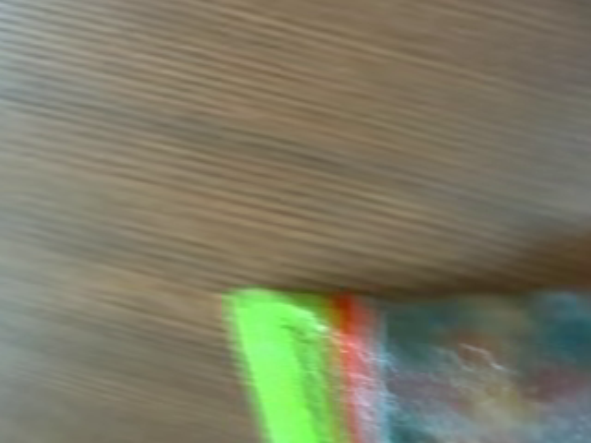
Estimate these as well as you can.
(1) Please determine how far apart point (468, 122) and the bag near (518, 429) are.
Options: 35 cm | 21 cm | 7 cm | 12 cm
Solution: 7 cm
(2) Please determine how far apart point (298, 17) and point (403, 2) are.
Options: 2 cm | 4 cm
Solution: 2 cm
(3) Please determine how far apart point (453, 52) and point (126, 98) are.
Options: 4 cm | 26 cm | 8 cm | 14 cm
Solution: 8 cm
